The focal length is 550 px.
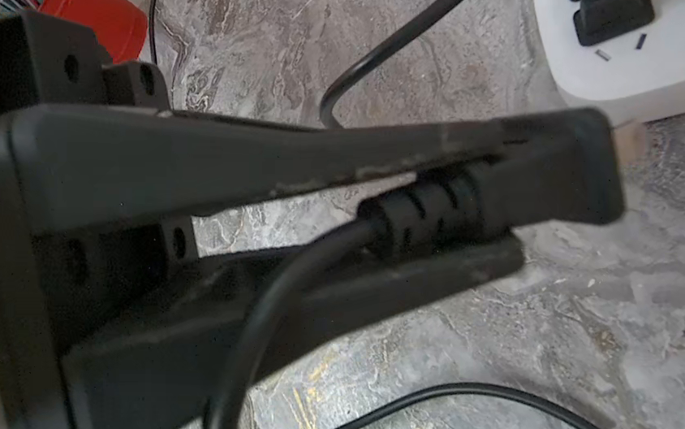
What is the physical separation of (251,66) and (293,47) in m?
0.043

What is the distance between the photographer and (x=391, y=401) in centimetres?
28.6

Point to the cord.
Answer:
(253, 344)

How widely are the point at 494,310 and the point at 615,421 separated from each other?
0.201ft

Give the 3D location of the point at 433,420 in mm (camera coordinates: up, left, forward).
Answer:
(-94, -41, 288)

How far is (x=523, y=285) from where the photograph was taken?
0.936ft

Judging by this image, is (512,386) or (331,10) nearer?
(512,386)

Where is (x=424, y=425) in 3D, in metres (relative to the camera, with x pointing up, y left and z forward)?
(-0.097, -0.036, 0.289)

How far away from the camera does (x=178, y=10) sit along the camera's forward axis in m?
0.536

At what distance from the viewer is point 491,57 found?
32.9 centimetres

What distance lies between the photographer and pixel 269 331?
0.281 ft

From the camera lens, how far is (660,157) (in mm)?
274

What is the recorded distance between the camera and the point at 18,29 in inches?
3.32

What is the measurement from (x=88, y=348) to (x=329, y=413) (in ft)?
0.833

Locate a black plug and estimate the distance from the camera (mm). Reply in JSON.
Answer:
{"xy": [441, 215], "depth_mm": 109}

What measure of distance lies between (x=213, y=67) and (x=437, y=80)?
0.219m

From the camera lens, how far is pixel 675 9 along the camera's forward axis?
257 mm
